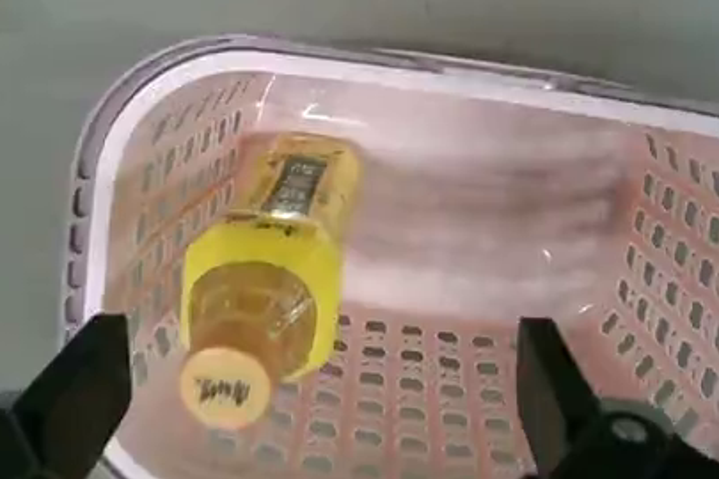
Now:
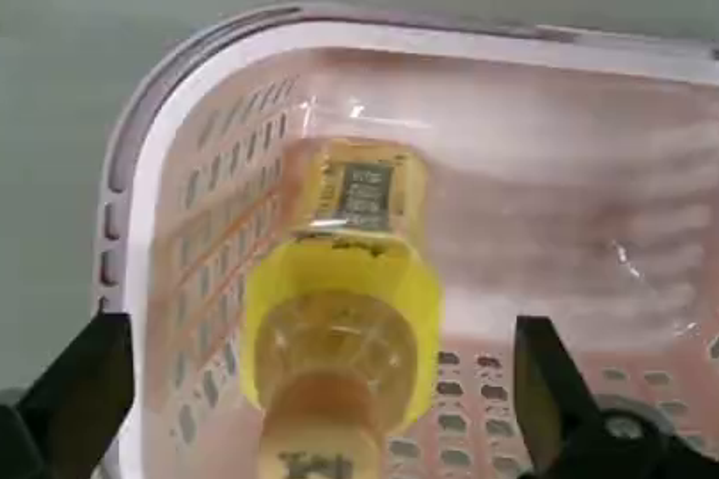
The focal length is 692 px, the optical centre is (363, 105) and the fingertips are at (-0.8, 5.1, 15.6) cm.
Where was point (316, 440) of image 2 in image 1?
[224, 370]
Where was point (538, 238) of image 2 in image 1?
[461, 227]
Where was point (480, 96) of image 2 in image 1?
[411, 105]
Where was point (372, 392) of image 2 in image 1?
[273, 339]
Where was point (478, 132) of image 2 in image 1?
[409, 133]
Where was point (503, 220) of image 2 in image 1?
[430, 209]
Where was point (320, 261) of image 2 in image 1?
[243, 238]
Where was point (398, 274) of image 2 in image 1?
[306, 250]
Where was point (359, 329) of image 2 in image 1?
[268, 291]
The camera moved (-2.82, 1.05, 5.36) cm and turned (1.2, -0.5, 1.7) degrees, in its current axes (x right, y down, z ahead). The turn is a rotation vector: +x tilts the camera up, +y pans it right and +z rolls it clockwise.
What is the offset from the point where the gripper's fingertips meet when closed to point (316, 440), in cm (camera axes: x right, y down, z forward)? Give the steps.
Match in image 1: (224, 370)
Lens distortion: small
With the camera's turn undone = (224, 370) rotated by (-1.2, 0.5, -1.7) degrees = (237, 390)
Parallax in x = 237 - 316 = -79 px
Pixels from centre = 237 - 363 = -126 px
Depth = (focal length · move right - pixels from centre · move ahead) / parallax = (692 · (-2.82) - (-126) · 5.36) / (-79) = (-1951.44 - (-675.36)) / (-79) = -1276.08 / (-79) = 16.2 cm
Right of the camera = (x - centre x) · depth / focal length = (316 - 363) · 16.2 / 692 = -1.1 cm
Down from the camera = (y - centre y) · depth / focal length = (440 - 105) · 16.2 / 692 = 7.8 cm
Offset = (right, down, depth) - fingertips = (-1.1, 7.8, 16.2) - (-0.8, 5.1, 15.6) = (-0.3, 2.7, 0.6) cm
Would closing now pinch that exact spot? no
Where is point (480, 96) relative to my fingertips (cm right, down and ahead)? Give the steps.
Match in image 1: (411, 105)
Lens distortion: small
With the camera's turn undone = (411, 105) rotated by (-1.2, 0.5, -1.7) degrees = (417, 118)
Parallax in x = 417 - 480 = -63 px
Pixels from centre = 417 - 363 = 54 px
Depth = (focal length · move right - pixels from centre · move ahead) / parallax = (692 · (-2.82) - 54 · 5.36) / (-63) = (-1951.44 - 289.44) / (-63) = -2240.88 / (-63) = 35.6 cm
Right of the camera = (x - centre x) · depth / focal length = (480 - 363) · 35.6 / 692 = 6.0 cm
Down from the camera = (y - centre y) · depth / focal length = (96 - 105) · 35.6 / 692 = -0.5 cm
Offset = (right, down, depth) - fingertips = (6.0, -0.5, 35.6) - (-0.8, 5.1, 15.6) = (6.8, -5.6, 20.0) cm
Would closing now pinch that exact spot? no
